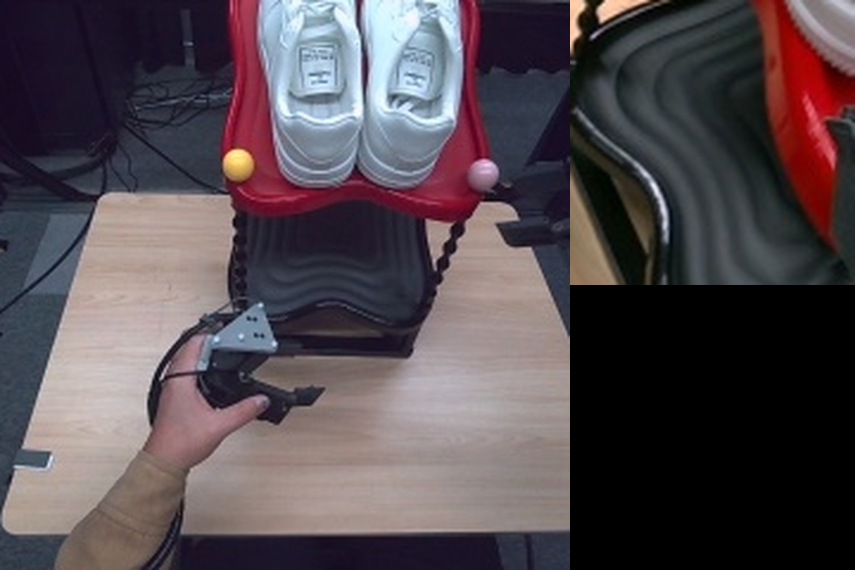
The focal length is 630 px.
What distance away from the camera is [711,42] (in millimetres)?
474

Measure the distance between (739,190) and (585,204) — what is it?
15.1 centimetres

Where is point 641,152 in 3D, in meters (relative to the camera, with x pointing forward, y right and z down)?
(0.436, -0.050, 0.007)

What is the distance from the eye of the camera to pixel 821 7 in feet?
0.656

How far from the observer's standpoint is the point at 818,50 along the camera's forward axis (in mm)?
226

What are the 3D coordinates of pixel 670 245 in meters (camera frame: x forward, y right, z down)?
(0.407, -0.028, 0.066)

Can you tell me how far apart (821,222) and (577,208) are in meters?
0.335

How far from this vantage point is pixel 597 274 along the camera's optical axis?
49.4cm

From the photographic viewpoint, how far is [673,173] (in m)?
0.435

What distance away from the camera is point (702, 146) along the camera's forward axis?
0.446 metres

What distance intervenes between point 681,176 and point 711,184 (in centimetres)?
2.1

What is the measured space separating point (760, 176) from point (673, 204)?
0.062 meters

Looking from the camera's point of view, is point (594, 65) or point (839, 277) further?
point (594, 65)

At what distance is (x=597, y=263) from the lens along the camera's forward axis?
49.8 cm

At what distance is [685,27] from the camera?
1.575 feet

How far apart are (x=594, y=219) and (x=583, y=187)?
2.9 centimetres

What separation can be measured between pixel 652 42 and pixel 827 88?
0.273 m

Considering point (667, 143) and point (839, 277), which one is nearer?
point (839, 277)

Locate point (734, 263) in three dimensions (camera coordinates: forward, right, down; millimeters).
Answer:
(412, 12, 76)

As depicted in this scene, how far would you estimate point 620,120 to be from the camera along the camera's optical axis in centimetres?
45.0
